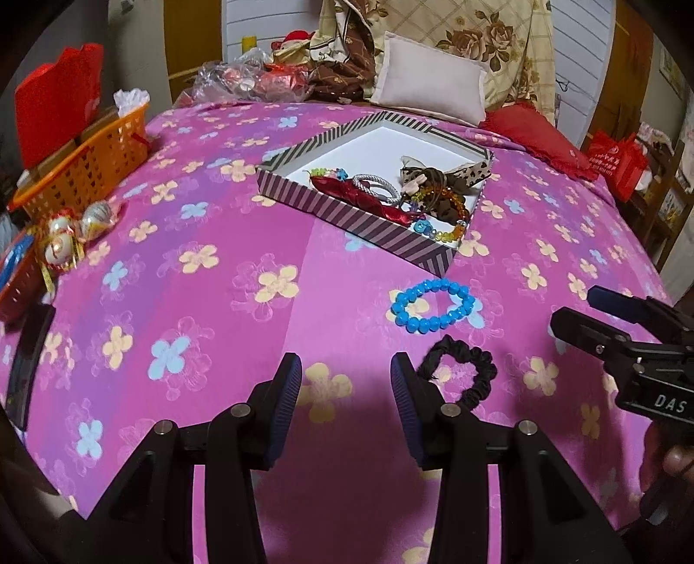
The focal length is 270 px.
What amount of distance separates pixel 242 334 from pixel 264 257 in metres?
0.08

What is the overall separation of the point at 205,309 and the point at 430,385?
7.02 inches

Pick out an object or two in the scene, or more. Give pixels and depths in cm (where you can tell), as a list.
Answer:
- orange basket [87, 165]
- blue bead bracelet [432, 306]
- striped tray [347, 211]: 22.9 cm
- black scrunchie [460, 369]: 17.7 cm

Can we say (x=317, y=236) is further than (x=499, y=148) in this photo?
No

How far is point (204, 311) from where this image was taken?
19.2 cm

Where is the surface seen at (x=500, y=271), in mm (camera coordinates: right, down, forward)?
(157, -20, 243)

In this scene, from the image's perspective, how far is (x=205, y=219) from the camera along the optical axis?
0.26m

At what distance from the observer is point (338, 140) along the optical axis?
363 mm

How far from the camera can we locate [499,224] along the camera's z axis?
0.29 metres

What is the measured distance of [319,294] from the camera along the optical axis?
0.21 m

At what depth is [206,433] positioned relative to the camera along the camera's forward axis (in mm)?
69

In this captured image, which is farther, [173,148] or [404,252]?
[173,148]

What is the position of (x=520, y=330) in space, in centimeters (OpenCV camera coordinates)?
(15.4, 3.5, 20.0)

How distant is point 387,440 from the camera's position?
0.15 m

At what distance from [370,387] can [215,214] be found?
9.55 inches

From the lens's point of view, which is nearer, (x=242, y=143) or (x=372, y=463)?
(x=372, y=463)

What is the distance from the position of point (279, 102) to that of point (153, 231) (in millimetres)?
646

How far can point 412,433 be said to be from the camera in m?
0.08
